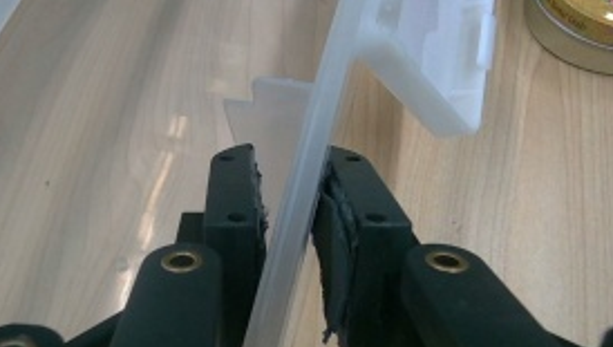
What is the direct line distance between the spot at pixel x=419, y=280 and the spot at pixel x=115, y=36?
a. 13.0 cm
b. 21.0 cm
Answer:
b
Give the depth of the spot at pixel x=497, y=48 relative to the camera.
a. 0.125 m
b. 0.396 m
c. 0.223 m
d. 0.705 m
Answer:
c
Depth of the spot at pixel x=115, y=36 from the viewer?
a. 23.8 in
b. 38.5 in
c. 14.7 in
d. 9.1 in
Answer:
d
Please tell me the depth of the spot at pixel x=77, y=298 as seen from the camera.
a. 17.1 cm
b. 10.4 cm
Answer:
a
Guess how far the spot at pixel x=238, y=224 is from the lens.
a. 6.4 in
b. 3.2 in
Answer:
b
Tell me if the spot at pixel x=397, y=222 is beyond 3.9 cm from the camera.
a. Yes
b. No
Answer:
a
